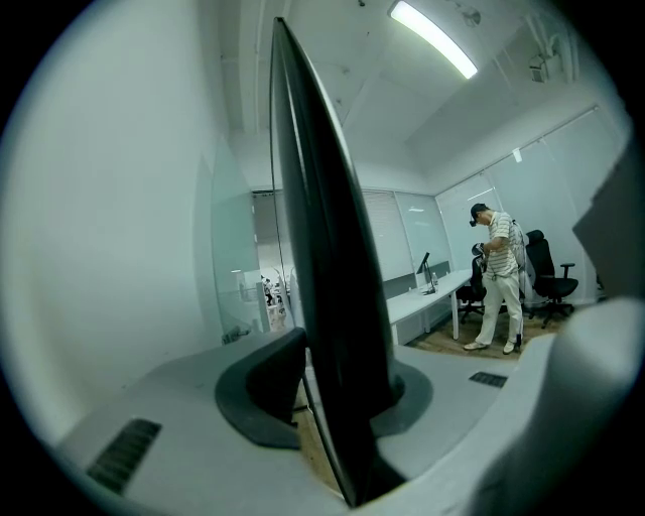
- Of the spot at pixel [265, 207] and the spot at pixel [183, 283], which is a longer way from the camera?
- Probably the spot at pixel [265, 207].
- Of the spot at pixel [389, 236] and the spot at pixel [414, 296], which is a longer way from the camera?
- Probably the spot at pixel [389, 236].
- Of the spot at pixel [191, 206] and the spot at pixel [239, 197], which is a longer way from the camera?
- Probably the spot at pixel [239, 197].
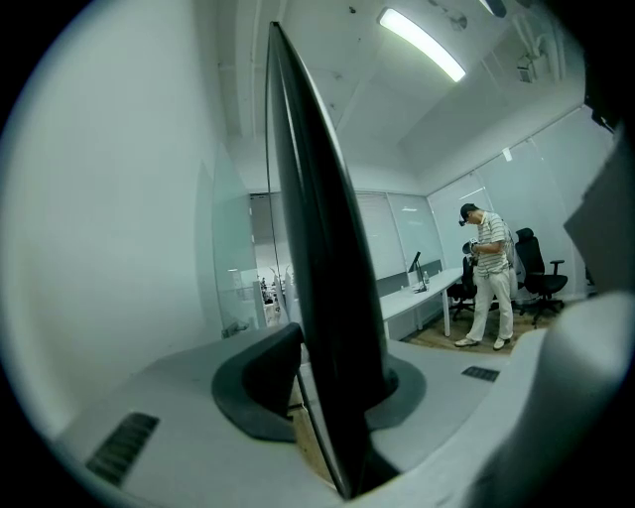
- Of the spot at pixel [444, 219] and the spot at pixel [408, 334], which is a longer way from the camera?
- Probably the spot at pixel [444, 219].
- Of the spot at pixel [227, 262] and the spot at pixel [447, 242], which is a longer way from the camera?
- Probably the spot at pixel [447, 242].
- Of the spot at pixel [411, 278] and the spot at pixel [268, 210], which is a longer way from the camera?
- Probably the spot at pixel [411, 278].
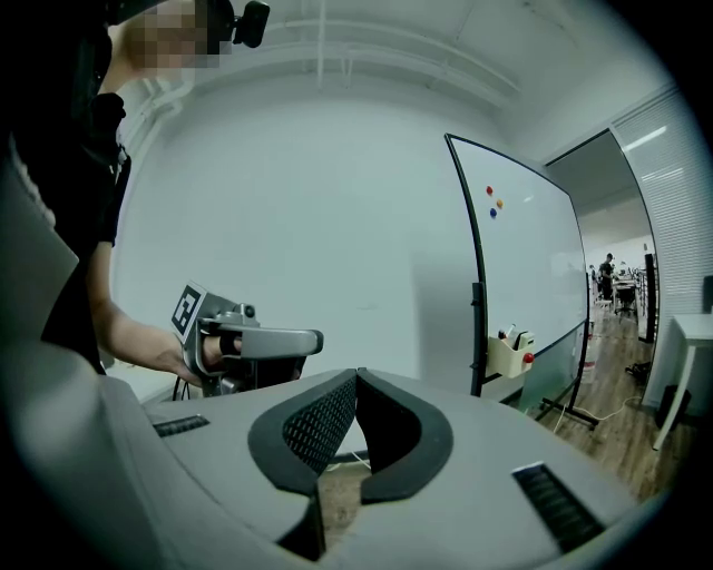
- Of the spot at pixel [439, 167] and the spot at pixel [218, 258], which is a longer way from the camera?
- Probably the spot at pixel [439, 167].
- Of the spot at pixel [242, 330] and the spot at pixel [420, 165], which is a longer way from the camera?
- Probably the spot at pixel [420, 165].
